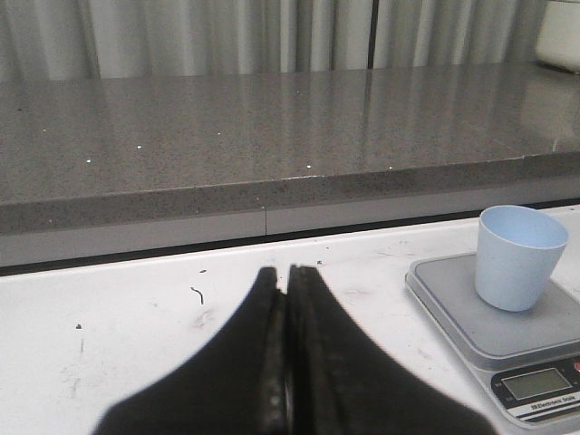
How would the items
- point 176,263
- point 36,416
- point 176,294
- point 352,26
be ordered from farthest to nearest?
point 352,26
point 176,263
point 176,294
point 36,416

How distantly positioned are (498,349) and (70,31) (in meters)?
1.085

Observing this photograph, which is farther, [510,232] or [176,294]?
[176,294]

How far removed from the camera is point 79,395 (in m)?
0.391

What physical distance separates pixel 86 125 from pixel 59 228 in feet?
0.939

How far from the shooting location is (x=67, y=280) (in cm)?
53.7

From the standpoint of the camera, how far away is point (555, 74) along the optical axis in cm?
112.5

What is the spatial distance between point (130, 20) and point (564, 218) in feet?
3.269

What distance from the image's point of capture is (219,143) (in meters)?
0.687

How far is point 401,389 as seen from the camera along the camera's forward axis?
0.066 meters

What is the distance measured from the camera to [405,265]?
0.565 m

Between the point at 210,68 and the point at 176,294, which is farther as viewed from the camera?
the point at 210,68

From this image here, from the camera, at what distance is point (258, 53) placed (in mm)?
1147

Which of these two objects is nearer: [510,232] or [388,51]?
[510,232]

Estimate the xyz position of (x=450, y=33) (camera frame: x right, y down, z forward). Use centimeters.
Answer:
(44.2, -45.1, 123.7)

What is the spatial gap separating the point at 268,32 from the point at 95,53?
0.428 m

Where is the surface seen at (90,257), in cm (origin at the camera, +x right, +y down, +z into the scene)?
(-25.7, 7.8, 57.4)

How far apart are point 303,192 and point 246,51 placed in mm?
655

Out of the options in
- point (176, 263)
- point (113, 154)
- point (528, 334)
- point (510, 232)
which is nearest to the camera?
point (528, 334)

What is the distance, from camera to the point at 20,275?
0.547 metres

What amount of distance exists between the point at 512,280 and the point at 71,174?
530 mm

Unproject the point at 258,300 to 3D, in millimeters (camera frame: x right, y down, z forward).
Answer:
(-7, 23, 101)

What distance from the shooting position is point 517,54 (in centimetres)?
129.0
